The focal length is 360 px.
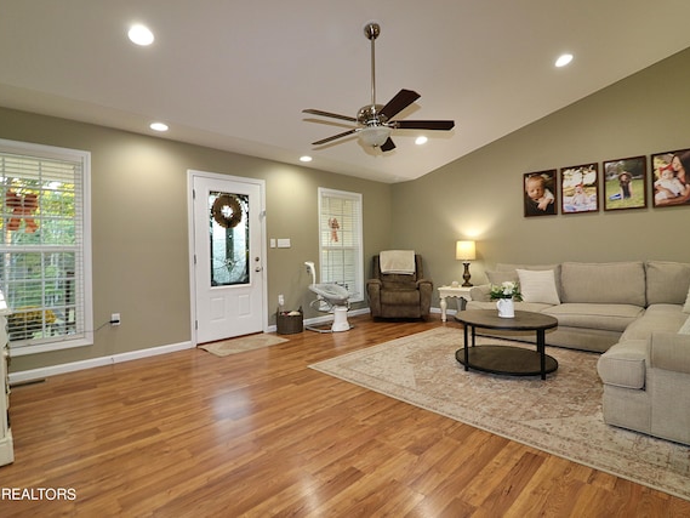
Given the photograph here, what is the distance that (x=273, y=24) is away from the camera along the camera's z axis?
2.82 m

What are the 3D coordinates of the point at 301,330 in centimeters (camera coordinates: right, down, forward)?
(-61, 101, 505)

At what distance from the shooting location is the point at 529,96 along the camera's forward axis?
14.3 feet

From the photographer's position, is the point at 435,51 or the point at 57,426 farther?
the point at 435,51

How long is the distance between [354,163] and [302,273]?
6.09 ft

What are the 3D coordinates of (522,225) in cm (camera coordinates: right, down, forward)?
(261, -50, 517)

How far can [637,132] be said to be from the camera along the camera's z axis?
421 cm

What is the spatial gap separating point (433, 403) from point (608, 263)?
3214mm

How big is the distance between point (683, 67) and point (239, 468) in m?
5.84

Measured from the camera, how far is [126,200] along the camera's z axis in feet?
12.8

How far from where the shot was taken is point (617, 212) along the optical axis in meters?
4.37

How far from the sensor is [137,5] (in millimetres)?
2502

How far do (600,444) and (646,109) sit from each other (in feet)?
13.6

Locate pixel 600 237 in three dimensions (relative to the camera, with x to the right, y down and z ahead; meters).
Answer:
(3.30, -0.28, 4.50)

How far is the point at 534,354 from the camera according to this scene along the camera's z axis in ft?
11.1

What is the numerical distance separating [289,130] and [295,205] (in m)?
1.37

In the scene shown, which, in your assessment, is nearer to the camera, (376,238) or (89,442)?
(89,442)

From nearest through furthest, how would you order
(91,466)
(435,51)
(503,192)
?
(91,466), (435,51), (503,192)

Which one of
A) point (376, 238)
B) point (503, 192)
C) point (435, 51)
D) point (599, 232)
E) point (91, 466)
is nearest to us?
point (91, 466)

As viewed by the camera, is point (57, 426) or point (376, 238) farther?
point (376, 238)

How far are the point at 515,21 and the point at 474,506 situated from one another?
3680 millimetres

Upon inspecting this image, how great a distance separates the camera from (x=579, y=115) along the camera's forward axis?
15.2ft

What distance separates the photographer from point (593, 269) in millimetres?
4227
